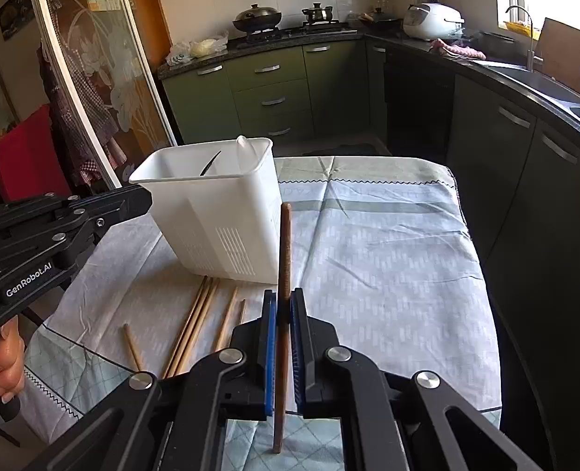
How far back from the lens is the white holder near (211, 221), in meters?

The white holder near (211, 221) sits about 0.263 meters away.

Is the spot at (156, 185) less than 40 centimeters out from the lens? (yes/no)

Yes

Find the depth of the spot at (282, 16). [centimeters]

About 162.8 centimeters from the camera.

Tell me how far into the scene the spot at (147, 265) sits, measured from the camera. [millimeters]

Approximately 384 millimeters.

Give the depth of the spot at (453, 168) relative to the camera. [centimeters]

99.8 centimeters from the camera.

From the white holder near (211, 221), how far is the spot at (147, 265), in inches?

Roughly 7.5 inches.

